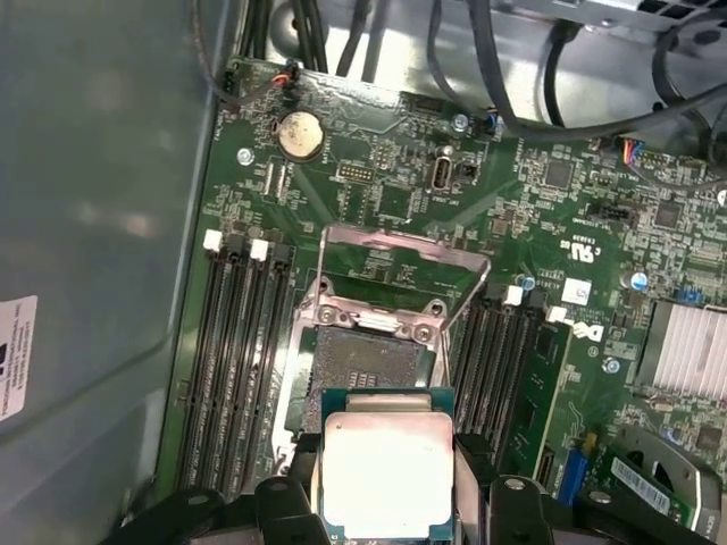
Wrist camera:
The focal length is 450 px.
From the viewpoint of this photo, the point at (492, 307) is 8.4 inches away.
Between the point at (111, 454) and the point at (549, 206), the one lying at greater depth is the point at (549, 206).
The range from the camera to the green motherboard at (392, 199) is 8.5 inches.
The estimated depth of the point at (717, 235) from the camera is 8.8 inches.
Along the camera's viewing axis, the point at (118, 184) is 5.6 inches out.
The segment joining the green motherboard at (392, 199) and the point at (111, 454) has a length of 6.5 inches.
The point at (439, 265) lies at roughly 8.6 inches from the camera.
